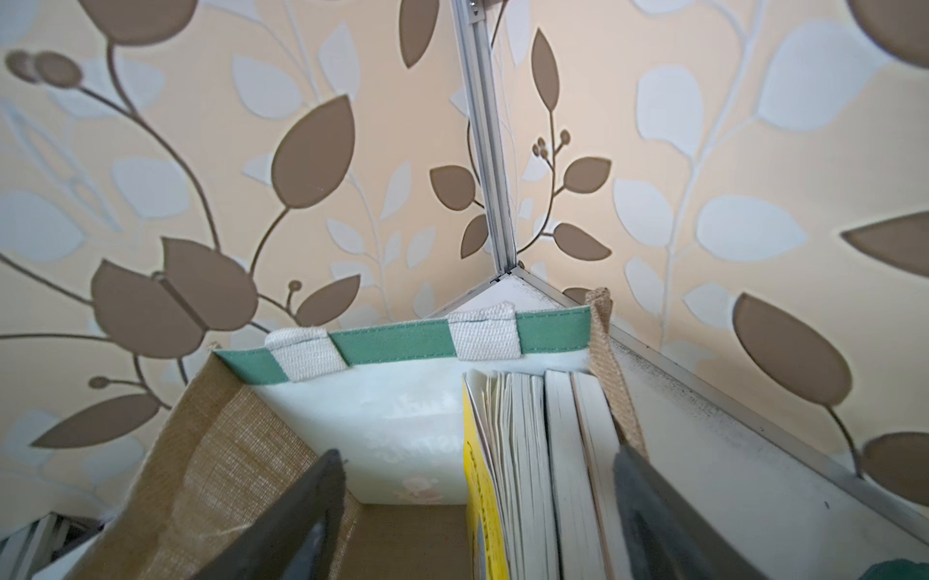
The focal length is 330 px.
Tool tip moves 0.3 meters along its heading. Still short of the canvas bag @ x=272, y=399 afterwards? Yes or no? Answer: No
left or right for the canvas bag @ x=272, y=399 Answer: Left
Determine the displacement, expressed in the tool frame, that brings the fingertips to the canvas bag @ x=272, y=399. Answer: 0.145 meters left, 0.086 meters down and 0.110 meters forward
